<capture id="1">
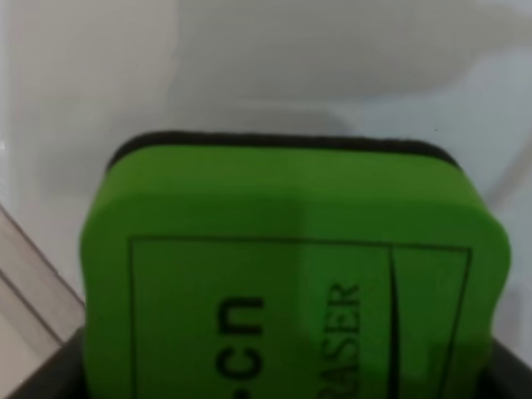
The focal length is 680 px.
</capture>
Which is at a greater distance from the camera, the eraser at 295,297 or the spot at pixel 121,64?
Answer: the spot at pixel 121,64
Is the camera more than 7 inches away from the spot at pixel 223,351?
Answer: no
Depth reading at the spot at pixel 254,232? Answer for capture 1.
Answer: ~3.4 inches
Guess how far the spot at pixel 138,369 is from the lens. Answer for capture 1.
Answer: ~3.7 inches
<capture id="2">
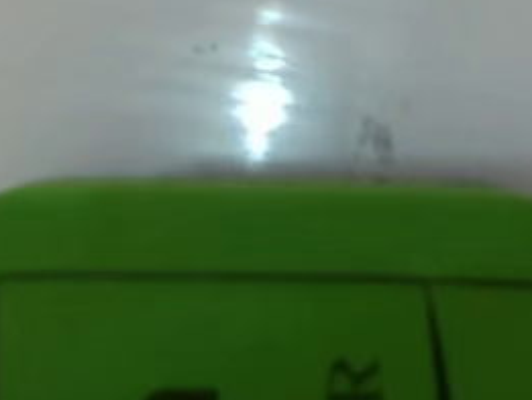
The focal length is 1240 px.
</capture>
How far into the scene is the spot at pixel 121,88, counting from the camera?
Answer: ~4.6 inches
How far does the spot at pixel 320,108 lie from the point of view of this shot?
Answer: ~4.7 inches
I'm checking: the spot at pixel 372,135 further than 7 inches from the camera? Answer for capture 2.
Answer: no
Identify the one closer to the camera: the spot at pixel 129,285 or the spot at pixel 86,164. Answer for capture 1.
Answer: the spot at pixel 129,285
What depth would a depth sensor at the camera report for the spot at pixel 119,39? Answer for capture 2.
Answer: ~4.6 inches
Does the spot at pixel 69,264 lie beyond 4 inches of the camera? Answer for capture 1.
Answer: yes
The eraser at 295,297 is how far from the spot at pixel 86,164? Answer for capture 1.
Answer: ~4.0 inches
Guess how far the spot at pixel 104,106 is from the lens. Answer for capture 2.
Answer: ~4.7 inches
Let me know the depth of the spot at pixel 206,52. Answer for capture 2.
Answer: ~4.6 inches
